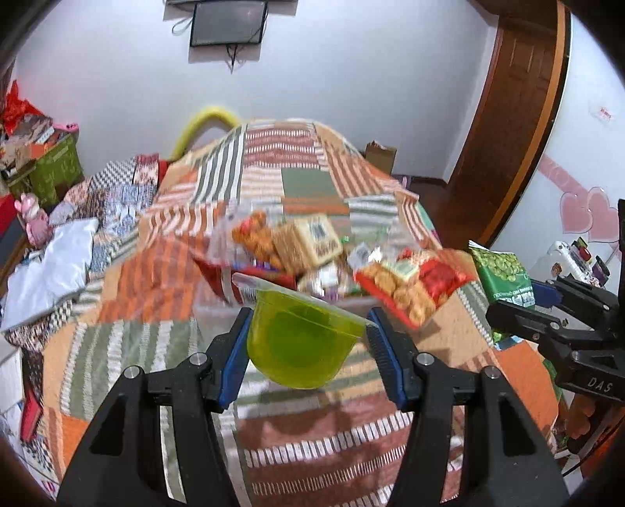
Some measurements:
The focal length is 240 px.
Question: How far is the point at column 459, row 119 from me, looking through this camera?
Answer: Approximately 1672 mm.

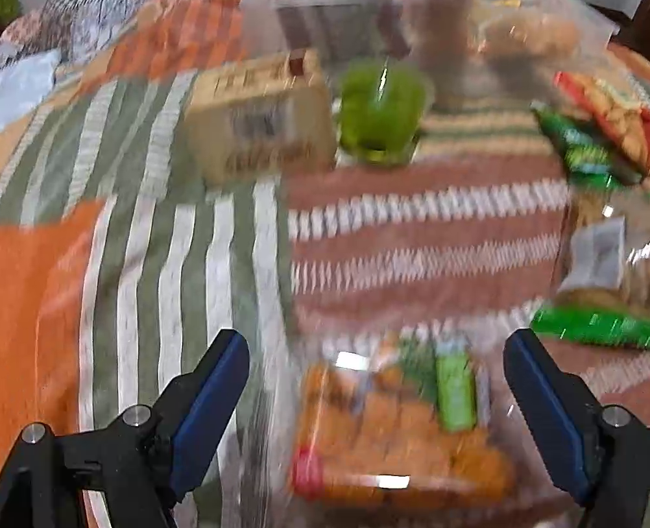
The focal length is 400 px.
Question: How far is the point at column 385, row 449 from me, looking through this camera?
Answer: Approximately 117 mm.

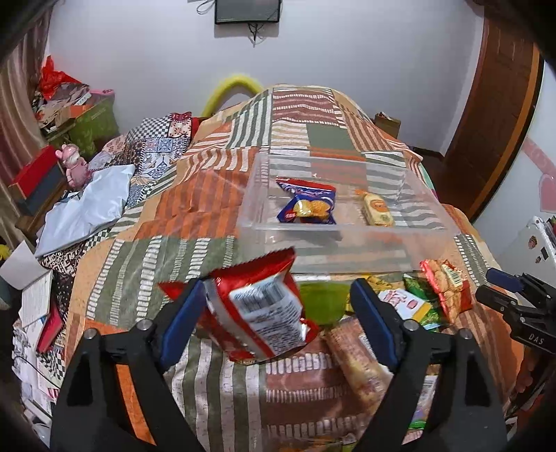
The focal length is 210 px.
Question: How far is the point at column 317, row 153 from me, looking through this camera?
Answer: Approximately 389 mm.

